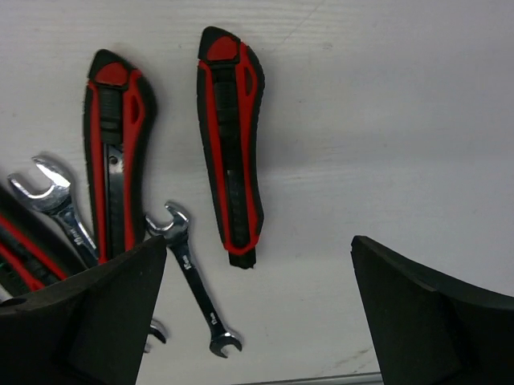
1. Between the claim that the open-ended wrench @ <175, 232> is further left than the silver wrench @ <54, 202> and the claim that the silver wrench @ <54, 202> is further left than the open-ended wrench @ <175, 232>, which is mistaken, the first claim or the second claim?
the first claim
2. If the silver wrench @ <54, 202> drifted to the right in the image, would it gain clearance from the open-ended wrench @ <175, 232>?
no
